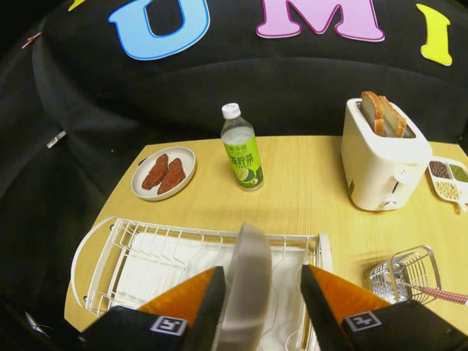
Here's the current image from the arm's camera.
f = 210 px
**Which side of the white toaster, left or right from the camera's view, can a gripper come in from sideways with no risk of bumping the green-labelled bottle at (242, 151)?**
right

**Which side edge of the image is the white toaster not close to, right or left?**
left

